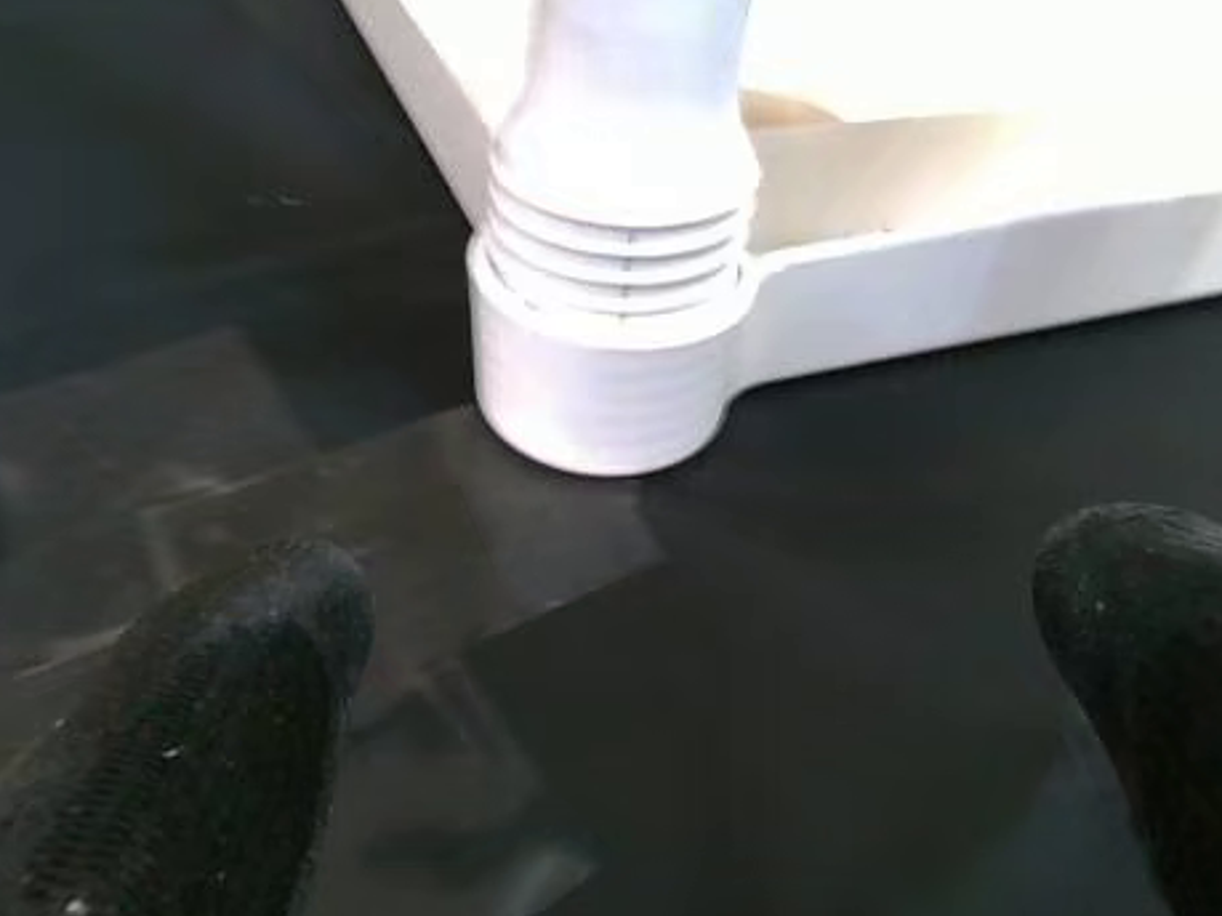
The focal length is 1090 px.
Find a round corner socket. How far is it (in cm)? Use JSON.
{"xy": [592, 395], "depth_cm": 21.5}
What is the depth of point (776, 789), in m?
0.182
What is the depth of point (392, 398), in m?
0.243
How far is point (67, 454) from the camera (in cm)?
22.3
